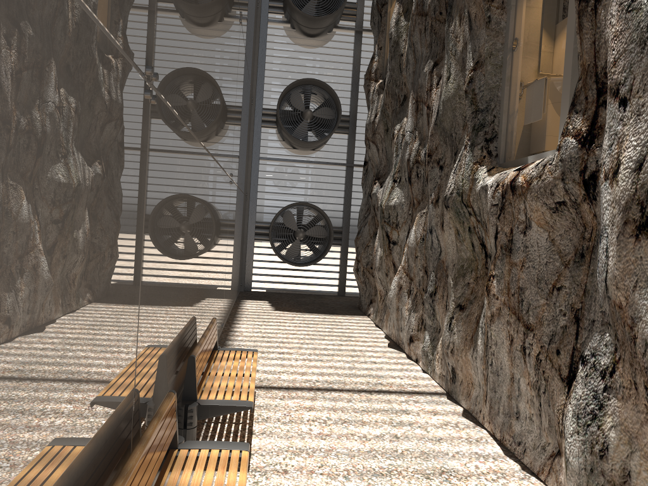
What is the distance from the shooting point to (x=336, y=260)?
50.8 ft

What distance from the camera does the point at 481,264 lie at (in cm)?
607

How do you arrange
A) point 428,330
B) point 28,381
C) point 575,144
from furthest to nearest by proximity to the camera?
1. point 428,330
2. point 575,144
3. point 28,381

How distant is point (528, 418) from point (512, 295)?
104cm

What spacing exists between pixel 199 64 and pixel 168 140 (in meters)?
1.41

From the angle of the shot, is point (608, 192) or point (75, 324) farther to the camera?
point (608, 192)

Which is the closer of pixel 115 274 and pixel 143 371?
pixel 115 274

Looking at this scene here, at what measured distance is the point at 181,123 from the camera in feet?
12.8

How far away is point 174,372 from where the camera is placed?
167 inches

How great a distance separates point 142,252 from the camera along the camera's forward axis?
115 inches

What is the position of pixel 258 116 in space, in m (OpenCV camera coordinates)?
(-1.75, -3.38, 15.01)

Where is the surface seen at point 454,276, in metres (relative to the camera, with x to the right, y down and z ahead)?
(1.54, 0.39, 6.61)

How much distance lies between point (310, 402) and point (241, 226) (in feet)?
25.2

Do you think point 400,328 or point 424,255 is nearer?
point 424,255

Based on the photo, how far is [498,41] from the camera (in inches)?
231

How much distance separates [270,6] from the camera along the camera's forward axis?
1498cm

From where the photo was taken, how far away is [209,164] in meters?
5.71

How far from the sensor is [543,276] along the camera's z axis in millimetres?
4473

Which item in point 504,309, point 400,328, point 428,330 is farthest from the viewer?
point 400,328

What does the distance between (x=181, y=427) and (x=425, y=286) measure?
4.69m

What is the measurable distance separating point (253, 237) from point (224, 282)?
6.22 m

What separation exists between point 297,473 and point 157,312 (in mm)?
1726

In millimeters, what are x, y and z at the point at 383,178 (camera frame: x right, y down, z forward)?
(1220, -1337, 11570)
